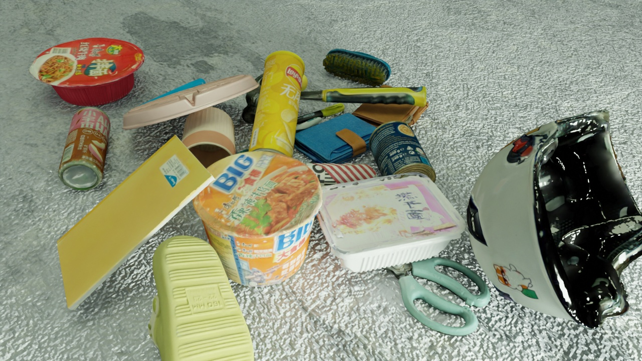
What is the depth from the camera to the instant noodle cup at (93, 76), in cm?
86.4
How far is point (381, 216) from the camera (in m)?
0.569
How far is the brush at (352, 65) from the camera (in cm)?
96.2
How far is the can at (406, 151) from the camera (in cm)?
71.0
